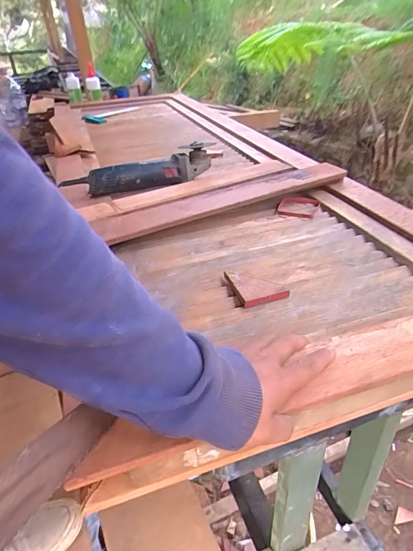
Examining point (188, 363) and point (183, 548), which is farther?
point (183, 548)

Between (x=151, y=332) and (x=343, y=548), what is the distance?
0.694m

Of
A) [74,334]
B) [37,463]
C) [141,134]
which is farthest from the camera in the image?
[141,134]

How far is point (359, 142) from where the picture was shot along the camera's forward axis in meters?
2.630

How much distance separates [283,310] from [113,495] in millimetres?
278

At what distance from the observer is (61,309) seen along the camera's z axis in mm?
222

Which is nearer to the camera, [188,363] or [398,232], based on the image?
[188,363]

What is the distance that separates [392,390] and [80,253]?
331mm

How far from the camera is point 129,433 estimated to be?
328mm

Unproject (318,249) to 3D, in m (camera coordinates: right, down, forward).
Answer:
(0.175, -0.040, 0.592)

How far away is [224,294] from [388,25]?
2582 mm

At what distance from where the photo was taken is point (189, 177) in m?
0.800

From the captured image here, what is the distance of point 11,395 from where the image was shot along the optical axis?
3.387 ft

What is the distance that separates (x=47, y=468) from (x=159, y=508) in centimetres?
54.3

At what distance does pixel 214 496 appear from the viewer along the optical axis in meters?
1.430

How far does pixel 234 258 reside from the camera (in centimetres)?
58.9

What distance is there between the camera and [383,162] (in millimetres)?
2185

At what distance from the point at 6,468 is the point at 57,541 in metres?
0.572

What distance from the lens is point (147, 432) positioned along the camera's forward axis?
0.326 m

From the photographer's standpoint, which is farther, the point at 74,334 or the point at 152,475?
the point at 152,475

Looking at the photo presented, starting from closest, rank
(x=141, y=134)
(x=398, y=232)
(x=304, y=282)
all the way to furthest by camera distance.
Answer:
(x=304, y=282), (x=398, y=232), (x=141, y=134)

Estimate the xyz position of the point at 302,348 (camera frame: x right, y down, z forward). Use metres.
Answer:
(0.099, 0.075, 0.392)

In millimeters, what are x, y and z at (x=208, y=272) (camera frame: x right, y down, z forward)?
(3, -5, 564)
